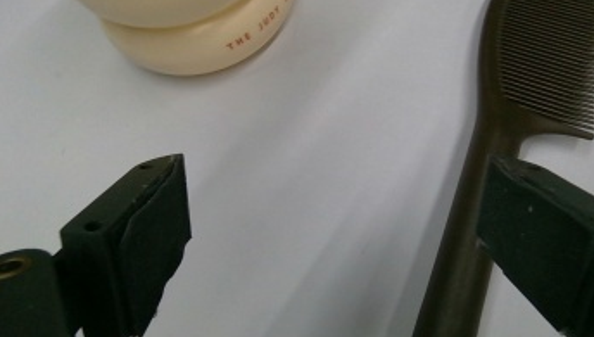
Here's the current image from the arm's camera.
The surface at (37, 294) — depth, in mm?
approx. 59 mm
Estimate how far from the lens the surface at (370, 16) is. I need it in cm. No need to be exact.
approx. 19 cm
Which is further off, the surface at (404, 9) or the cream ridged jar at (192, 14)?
the surface at (404, 9)
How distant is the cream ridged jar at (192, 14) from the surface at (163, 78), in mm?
approx. 50 mm
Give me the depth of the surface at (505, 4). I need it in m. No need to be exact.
approx. 0.18 m
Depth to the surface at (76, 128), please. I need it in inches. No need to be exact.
approx. 7 in
